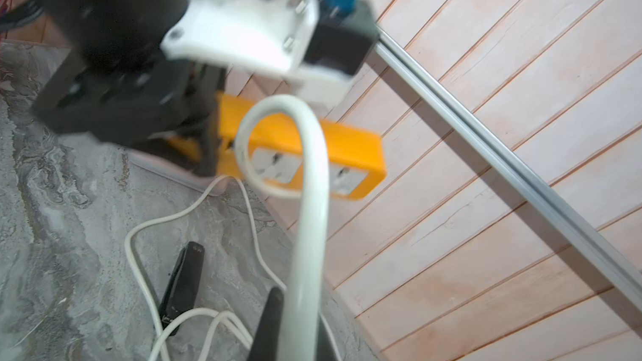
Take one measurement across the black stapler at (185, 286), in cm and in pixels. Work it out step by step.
Physical span ≈ 4.0 cm
Opposite edges: (168, 281), (198, 291)
Span in the image = √((198 − 168)² + (291 − 281)²) = 32 px
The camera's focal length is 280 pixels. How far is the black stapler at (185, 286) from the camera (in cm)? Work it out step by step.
Depth = focal length × physical span / span in the image = 280 × 4.0 / 32 = 35.0 cm
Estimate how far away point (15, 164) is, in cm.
36.6
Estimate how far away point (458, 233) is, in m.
0.476
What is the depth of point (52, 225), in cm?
34.7
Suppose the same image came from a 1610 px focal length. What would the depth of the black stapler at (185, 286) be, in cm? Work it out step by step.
Depth = focal length × physical span / span in the image = 1610 × 4.0 / 32 = 201.2 cm
